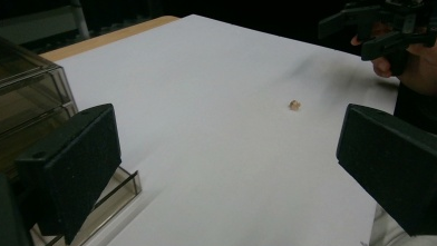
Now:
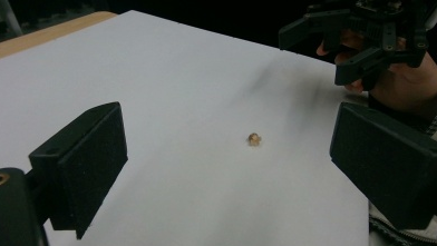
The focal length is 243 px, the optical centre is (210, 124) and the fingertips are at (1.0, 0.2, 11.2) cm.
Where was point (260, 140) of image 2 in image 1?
[299, 106]
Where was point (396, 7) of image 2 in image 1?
[418, 2]
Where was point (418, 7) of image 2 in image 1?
[436, 1]
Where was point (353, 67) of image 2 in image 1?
[376, 45]
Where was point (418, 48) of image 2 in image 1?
[431, 31]
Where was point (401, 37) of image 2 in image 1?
[424, 27]
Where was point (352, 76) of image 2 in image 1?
[375, 52]
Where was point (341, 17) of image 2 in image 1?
[373, 11]
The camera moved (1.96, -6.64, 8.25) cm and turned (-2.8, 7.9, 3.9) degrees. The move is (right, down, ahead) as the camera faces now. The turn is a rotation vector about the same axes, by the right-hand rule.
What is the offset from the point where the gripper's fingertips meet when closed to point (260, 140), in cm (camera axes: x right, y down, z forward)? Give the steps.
In image 1: (299, 106)
Lens distortion: small
Without the rotation = (299, 106) rotated by (2.8, -7.9, -3.9) degrees = (261, 90)
Disparity in y = 90 - 140 = -50 px
Pixels from centre = 90 - 124 = -34 px
Depth = (focal length × move down - pixels from centre × move ahead) / disparity = (243 × (-6.64) - (-34) × 8.25) / (-50) = (-1613.52 - (-280.5)) / (-50) = -1333.02 / (-50) = 26.7 cm
Right of the camera = (x - centre x) × depth / focal length = (260 - 210) × 26.7 / 243 = 5.5 cm
Down from the camera = (y - centre y) × depth / focal length = (140 - 124) × 26.7 / 243 = 1.8 cm
Offset = (right, down, depth) - fingertips = (5.5, 1.8, 26.7) - (1.0, 0.2, 11.2) = (4.5, 1.6, 15.5) cm
If I closed now, would that point be between the fingertips? no
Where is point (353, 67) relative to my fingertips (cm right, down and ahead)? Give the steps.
In image 1: (376, 45)
Lens distortion: small
Without the rotation = (376, 45) rotated by (2.8, -7.9, -3.9) degrees = (328, 29)
Disparity in y = 29 - 67 = -38 px
Pixels from centre = 29 - 124 = -95 px
Depth = (focal length × move down - pixels from centre × move ahead) / disparity = (243 × (-6.64) - (-95) × 8.25) / (-38) = (-1613.52 - (-783.75)) / (-38) = -829.77 / (-38) = 21.8 cm
Right of the camera ≈ 13.0 cm
Down from the camera ≈ -5.2 cm
Offset = (right, down, depth) - fingertips = (13.0, -5.2, 21.8) - (1.0, 0.2, 11.2) = (12.0, -5.4, 10.6) cm
If I closed now, would that point be between the fingertips? no
